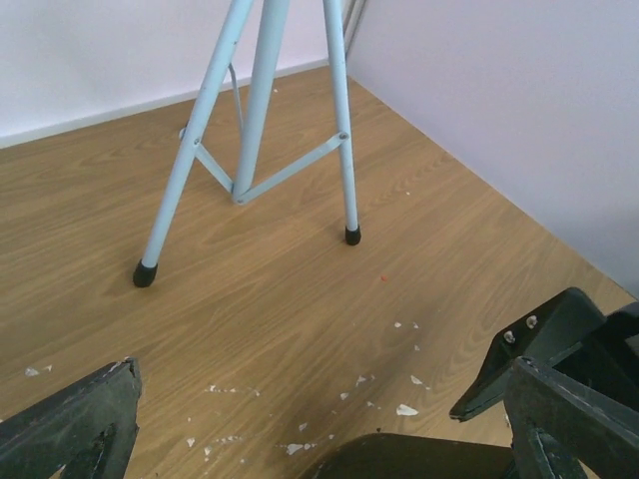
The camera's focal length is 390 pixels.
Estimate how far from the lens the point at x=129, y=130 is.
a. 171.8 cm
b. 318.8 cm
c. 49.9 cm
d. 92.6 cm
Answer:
c.
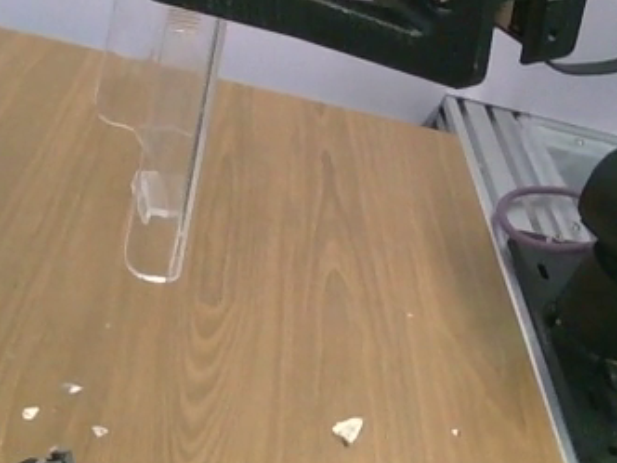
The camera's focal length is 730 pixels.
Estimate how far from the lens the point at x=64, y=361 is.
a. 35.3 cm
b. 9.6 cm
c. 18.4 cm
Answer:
a.
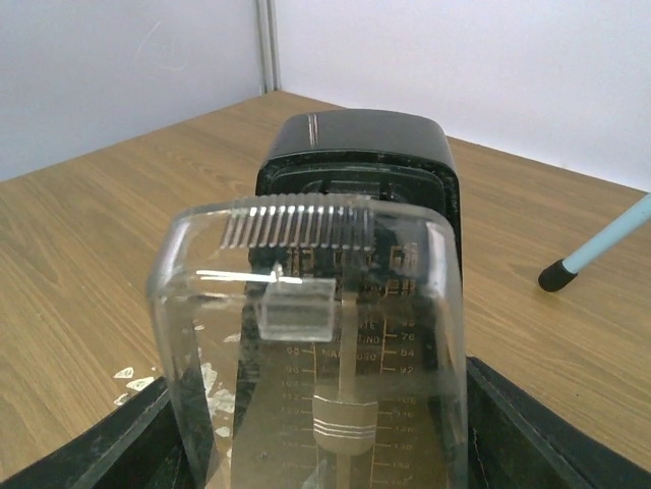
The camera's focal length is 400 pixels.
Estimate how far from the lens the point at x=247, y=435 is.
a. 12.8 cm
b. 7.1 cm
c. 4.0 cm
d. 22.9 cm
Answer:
b.
